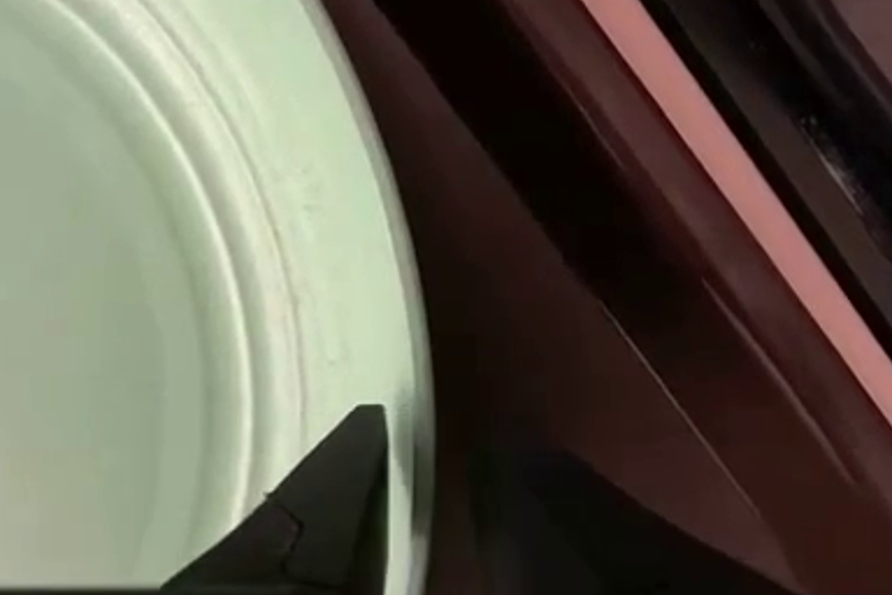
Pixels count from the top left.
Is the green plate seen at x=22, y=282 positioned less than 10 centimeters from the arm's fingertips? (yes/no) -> Yes.
